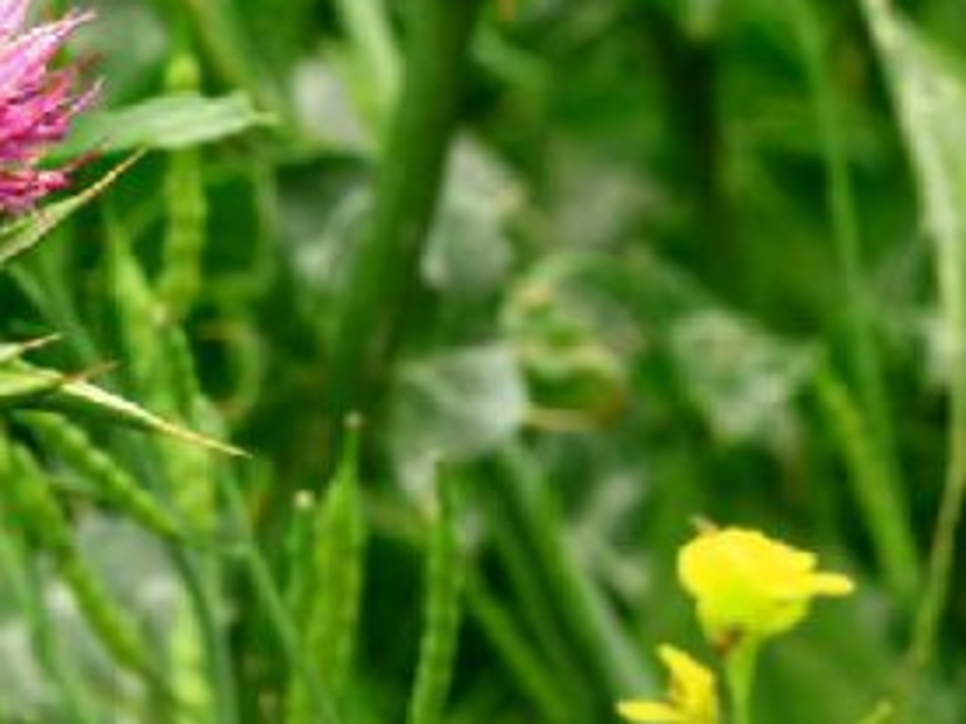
dist the yellow flower at (750,585) to the green seed pod at (183,211) (inches): 3.4
the yellow flower at (750,585) camera range (inches): 16.8
the green seed pod at (183,211) camera range (inches): 19.2
the yellow flower at (750,585) length estimate (inches): 0.6
